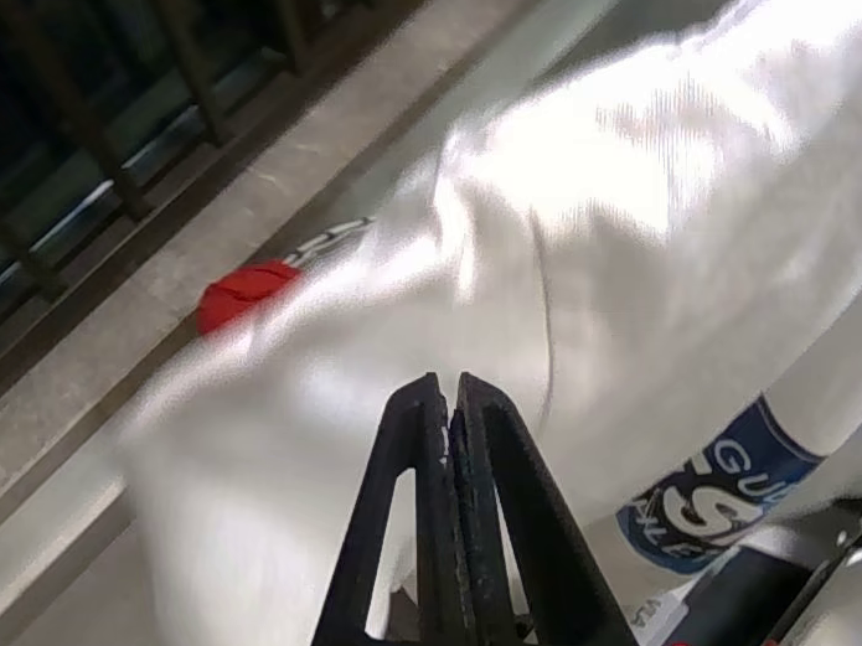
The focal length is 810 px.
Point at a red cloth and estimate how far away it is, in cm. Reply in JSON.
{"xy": [256, 280], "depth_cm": 82.2}
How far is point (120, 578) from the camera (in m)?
1.108
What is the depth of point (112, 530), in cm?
110.7
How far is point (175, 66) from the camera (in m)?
0.855
